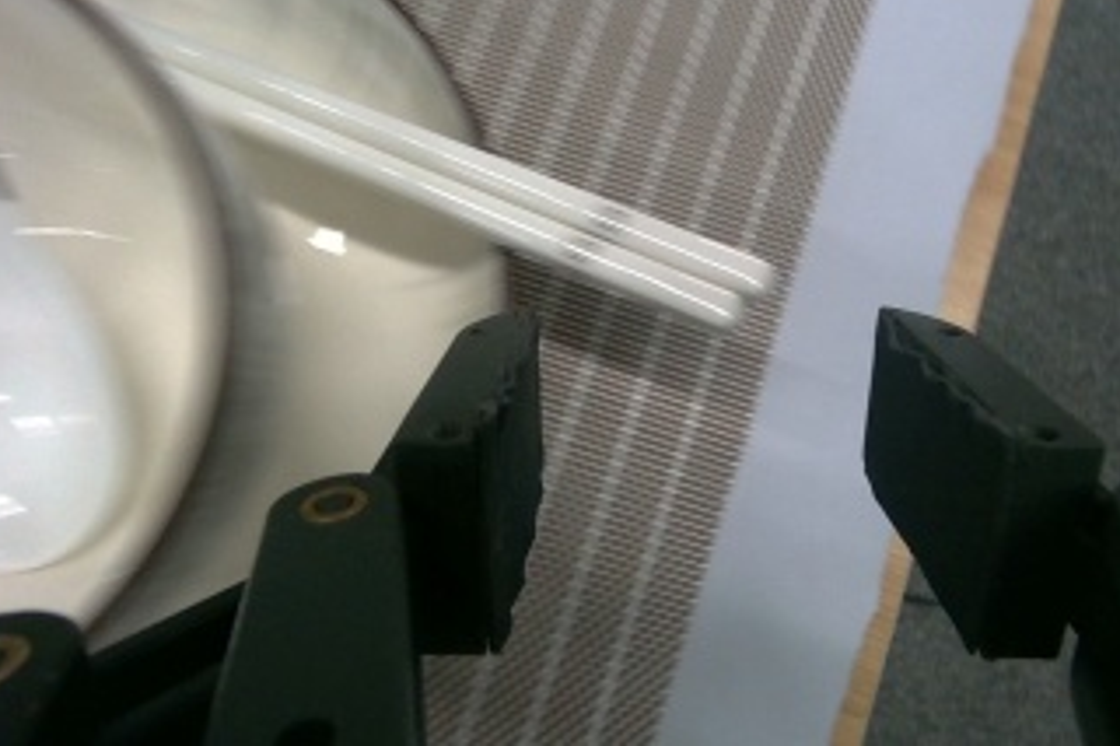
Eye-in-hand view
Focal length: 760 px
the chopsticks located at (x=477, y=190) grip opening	1.3 centimeters.
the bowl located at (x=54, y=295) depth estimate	15.3 centimeters.
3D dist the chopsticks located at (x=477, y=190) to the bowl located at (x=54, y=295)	9.2 centimeters.
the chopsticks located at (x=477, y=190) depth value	13.8 centimeters.
